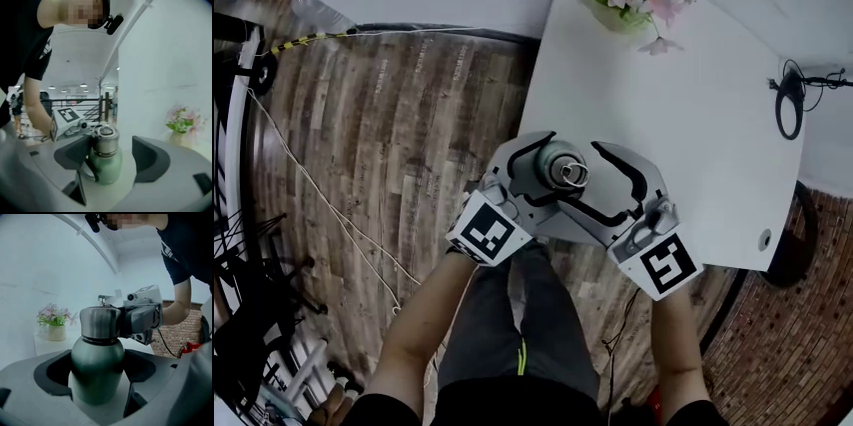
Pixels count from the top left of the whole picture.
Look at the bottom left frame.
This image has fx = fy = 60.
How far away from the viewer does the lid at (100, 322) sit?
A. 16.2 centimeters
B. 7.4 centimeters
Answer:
B.
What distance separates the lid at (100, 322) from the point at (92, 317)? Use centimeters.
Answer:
1.1 centimeters
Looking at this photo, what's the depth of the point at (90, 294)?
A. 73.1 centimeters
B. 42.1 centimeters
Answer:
A.
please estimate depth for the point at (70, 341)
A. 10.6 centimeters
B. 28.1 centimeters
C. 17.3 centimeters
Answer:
B.
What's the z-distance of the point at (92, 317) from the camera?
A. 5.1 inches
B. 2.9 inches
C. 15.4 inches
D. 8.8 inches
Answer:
B.
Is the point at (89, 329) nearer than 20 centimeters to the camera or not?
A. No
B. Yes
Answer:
B.
